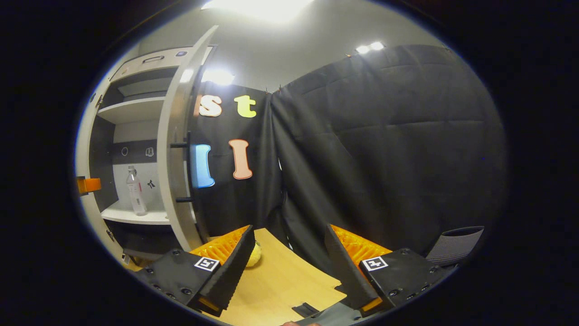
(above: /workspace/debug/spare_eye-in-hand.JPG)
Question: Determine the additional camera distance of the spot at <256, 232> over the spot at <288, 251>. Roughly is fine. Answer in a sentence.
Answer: The depth gap between the spot at <288, 251> and the farther spot at <256, 232> is 20 centimetres.

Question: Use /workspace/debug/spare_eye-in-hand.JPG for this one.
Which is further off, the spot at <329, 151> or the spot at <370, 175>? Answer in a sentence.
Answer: From the camera's viewpoint, the farther of the spot at <329, 151> and the spot at <370, 175> is the spot at <329, 151>.

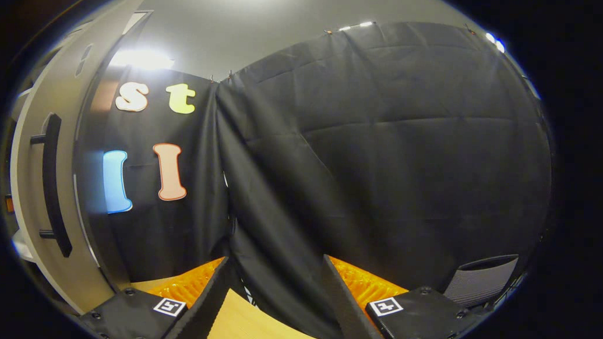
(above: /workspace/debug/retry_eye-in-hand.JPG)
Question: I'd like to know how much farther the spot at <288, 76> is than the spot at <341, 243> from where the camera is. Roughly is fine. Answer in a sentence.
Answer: Relative to the camera, the spot at <288, 76> is deeper than the spot at <341, 243> by 16 centimetres.

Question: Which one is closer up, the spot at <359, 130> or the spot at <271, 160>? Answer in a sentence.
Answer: Of the spot at <359, 130> and the spot at <271, 160>, the camera is closer to the spot at <359, 130>.

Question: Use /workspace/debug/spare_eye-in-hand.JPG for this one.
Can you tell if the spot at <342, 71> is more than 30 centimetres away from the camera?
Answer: yes

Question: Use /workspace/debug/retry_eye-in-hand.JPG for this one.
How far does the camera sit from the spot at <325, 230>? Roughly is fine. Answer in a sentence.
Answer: Relative to the camera, the spot at <325, 230> sits at a depth of 64 centimetres.

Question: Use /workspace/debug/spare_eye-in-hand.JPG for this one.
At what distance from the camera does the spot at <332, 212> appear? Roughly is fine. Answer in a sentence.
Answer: The camera sees the spot at <332, 212> at a depth of 76 centimetres.

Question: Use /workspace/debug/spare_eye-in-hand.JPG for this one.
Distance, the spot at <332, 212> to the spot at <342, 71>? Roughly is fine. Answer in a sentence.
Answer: Between the spot at <332, 212> and the spot at <342, 71>, the distance is 96 centimetres.

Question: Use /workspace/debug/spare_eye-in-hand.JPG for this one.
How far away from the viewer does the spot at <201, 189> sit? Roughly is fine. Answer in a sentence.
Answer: The spot at <201, 189> is at a depth of 71 centimetres.

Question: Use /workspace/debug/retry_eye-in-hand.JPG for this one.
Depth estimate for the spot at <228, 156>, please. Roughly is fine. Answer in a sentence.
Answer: In camera coordinates, the spot at <228, 156> has a depth of 89 centimetres.

